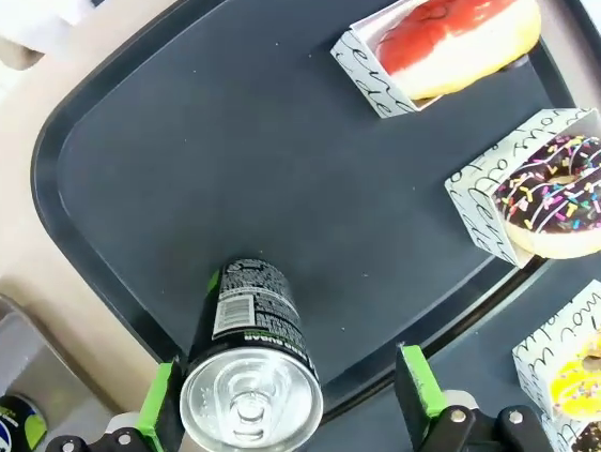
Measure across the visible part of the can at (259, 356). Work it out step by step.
True span ≈ 4.2 cm
Edges: (185, 375), (304, 345)
Span in pixels = √((304 − 185)² + (375 − 345)²) = 123 px
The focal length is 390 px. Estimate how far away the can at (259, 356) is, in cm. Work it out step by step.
Depth = focal length × true span / span in pixels = 390 × 4.2 / 123 = 13.3 cm
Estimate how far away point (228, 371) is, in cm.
12.1
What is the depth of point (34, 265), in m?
0.237
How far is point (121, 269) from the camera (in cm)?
23.7
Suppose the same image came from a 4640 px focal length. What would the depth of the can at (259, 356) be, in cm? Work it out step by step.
Depth = focal length × true span / span in pixels = 4640 × 4.2 / 123 = 158.4 cm
